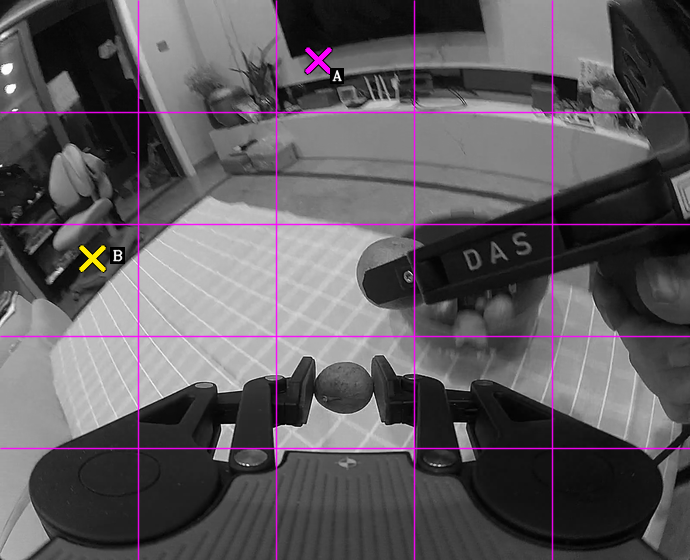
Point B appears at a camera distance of 177 cm.
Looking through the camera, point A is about 170 cm away.
